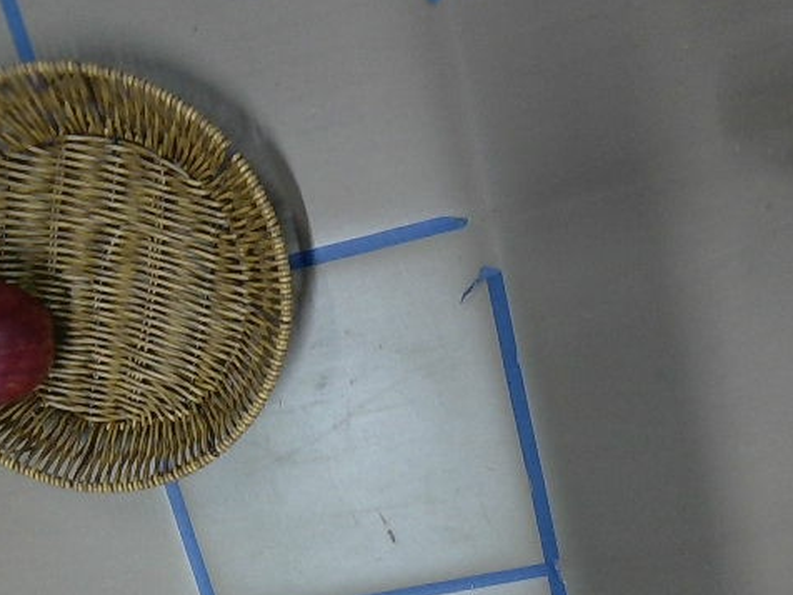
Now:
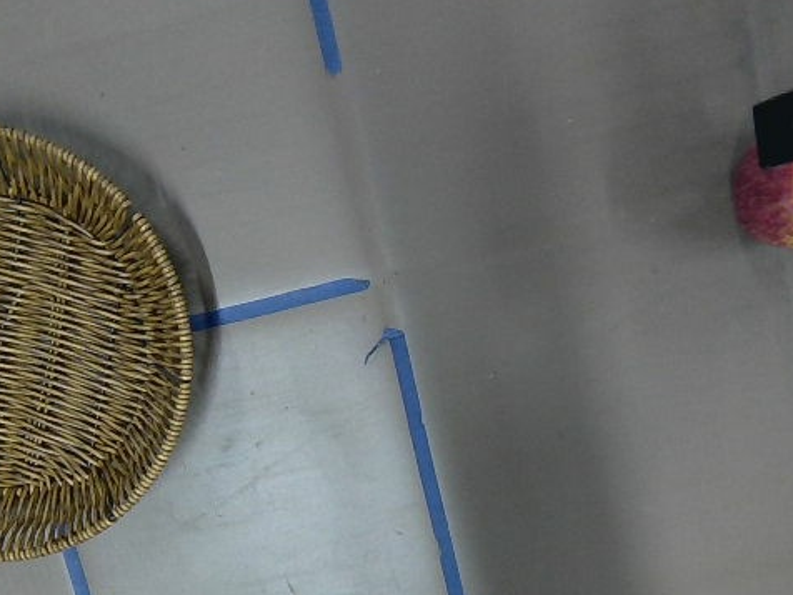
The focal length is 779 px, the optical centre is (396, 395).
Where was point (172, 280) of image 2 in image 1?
[272, 222]
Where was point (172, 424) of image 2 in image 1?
[272, 363]
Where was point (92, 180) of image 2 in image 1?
[190, 120]
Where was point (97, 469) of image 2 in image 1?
[197, 405]
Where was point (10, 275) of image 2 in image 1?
[108, 216]
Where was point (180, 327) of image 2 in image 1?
[280, 268]
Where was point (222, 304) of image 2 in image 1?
[317, 243]
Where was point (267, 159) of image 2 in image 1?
[363, 92]
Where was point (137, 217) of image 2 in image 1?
[236, 158]
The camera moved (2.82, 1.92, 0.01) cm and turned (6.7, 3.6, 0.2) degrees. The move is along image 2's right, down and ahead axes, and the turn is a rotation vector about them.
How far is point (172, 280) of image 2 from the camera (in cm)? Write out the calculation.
In image 1: (272, 222)
Lens distortion: small
Without the rotation = (272, 222) rotated by (-6.7, -3.6, -0.2) degrees = (224, 315)
Shift in x = 224 − 172 = 52 px
Pixels from centre = 224 − 396 = -172 px
Depth = (focal length × move right − pixels from centre × move ahead) / shift = (779 × 2.82 − (-172) × 0.01) / 52 = (2196.78 − (-1.72)) / 52 = 2198.5 / 52 = 42.3 cm
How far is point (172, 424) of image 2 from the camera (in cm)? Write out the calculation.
In image 1: (272, 363)
Lens distortion: small
Without the rotation = (272, 363) rotated by (-6.7, -3.6, -0.2) degrees = (221, 455)
Shift in x = 221 − 172 = 49 px
Pixels from centre = 221 − 396 = -175 px
Depth = (focal length × move right − pixels from centre × move ahead) / shift = (779 × 2.82 − (-175) × 0.01) / 49 = (2196.78 − (-1.75)) / 49 = 2198.53 / 49 = 44.9 cm
